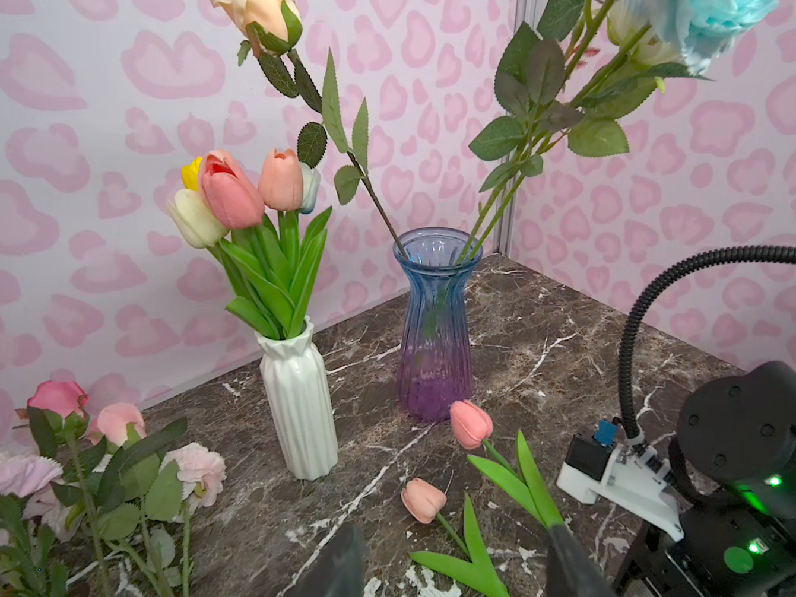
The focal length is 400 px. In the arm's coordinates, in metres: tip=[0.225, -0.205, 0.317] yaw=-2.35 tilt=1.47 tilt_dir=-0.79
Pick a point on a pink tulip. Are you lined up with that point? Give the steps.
Pink tulip: pixel (234, 200)
Spot straight below the gripper: below the picture
Error right in the picture ≈ -0.143 m
Error up in the picture ≈ 0.207 m
Picture right, in the arm's axes = (cos(yaw), sin(yaw)) = (cos(-2.35), sin(-2.35)) = (-0.703, -0.711)
Picture up, in the arm's axes = (-sin(yaw), cos(yaw)) = (0.711, -0.703)
Move = error right · picture right + error up · picture up = -0.143 · (-0.703, -0.711) + 0.207 · (0.711, -0.703) = (0.248, -0.044) m
Goal = tip + move = (0.225, -0.205) + (0.248, -0.044) = (0.473, -0.249) m
Distance to move = √(0.248² + (-0.044)²) = 0.252 m
Lined up (within 0.02 m)? 0.252 ≥ 0.02, so no
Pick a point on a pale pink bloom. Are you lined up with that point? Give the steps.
Pale pink bloom: pixel (21, 475)
Spot straight below the gripper: below the picture
Error right in the picture ≈ -0.359 m
Error up in the picture ≈ 0.167 m
Picture right, in the arm's axes = (cos(yaw), sin(yaw)) = (cos(-2.35), sin(-2.35)) = (-0.703, -0.711)
Picture up, in the arm's axes = (-sin(yaw), cos(yaw)) = (0.711, -0.703)
Move = error right · picture right + error up · picture up = -0.359 · (-0.703, -0.711) + 0.167 · (0.711, -0.703) = (0.371, 0.138) m
Goal = tip + move = (0.225, -0.205) + (0.371, 0.138) = (0.596, -0.067) m
Distance to move = √(0.371² + 0.138²) = 0.396 m
Lined up (within 0.02 m)? 0.396 ≥ 0.02, so no
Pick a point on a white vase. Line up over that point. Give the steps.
White vase: pixel (294, 373)
Spot straight below the gripper: below the picture
Error right in the picture ≈ -0.144 m
Error up in the picture ≈ 0.241 m
Picture right, in the arm's axes = (cos(yaw), sin(yaw)) = (cos(-2.35), sin(-2.35)) = (-0.703, -0.711)
Picture up, in the arm's axes = (-sin(yaw), cos(yaw)) = (0.711, -0.703)
Move = error right · picture right + error up · picture up = -0.144 · (-0.703, -0.711) + 0.241 · (0.711, -0.703) = (0.273, -0.067) m
Goal = tip + move = (0.225, -0.205) + (0.273, -0.067) = (0.498, -0.272) m
Distance to move = √(0.273² + (-0.067)²) = 0.281 m
Already lined up (within 0.02 m)? 0.281 ≥ 0.02, so no
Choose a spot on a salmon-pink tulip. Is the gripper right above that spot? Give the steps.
Salmon-pink tulip: pixel (424, 499)
Spot straight below the gripper: below the picture
Error right in the picture ≈ -0.018 m
Error up in the picture ≈ 0.199 m
Picture right, in the arm's axes = (cos(yaw), sin(yaw)) = (cos(-2.35), sin(-2.35)) = (-0.703, -0.711)
Picture up, in the arm's axes = (-sin(yaw), cos(yaw)) = (0.711, -0.703)
Move = error right · picture right + error up · picture up = -0.018 · (-0.703, -0.711) + 0.199 · (0.711, -0.703) = (0.154, -0.127) m
Goal = tip + move = (0.225, -0.205) + (0.154, -0.127) = (0.379, -0.332) m
Distance to move = √(0.154² + (-0.127)²) = 0.200 m
Lined up (within 0.02 m)? 0.200 ≥ 0.02, so no
